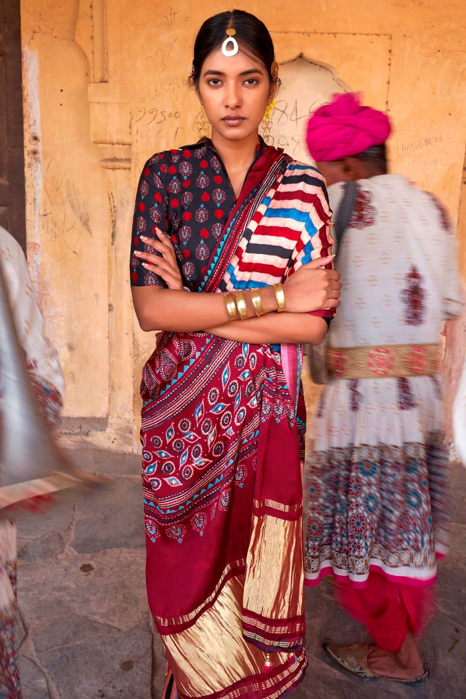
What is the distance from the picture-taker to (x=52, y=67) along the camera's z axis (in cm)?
353

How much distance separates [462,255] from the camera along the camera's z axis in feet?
12.3

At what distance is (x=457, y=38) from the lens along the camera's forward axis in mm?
3334

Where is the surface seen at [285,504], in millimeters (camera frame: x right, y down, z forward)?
(143, 426, 1653)

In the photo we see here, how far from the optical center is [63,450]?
2.88ft

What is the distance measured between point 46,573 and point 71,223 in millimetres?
2086

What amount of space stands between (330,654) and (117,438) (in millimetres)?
2091

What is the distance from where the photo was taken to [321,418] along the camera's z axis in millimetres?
2035

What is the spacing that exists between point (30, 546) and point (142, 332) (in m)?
1.39

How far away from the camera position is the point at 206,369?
1.69 meters

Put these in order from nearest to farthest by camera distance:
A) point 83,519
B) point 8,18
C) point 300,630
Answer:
point 300,630, point 83,519, point 8,18

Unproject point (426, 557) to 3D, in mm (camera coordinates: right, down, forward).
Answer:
(620, 668, 1937)

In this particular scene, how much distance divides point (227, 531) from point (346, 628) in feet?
2.95

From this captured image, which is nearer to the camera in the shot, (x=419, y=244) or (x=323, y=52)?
(x=419, y=244)

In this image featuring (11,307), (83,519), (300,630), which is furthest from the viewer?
(83,519)

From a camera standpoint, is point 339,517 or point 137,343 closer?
point 339,517

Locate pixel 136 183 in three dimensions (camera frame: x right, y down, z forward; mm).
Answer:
(-562, -966, 3504)

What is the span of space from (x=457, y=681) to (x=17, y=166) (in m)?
3.53

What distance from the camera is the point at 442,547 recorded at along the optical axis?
2.04 m

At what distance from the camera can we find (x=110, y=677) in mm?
2002

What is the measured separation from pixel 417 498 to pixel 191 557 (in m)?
0.75

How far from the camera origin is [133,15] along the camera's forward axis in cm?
332

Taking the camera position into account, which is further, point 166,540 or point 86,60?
point 86,60
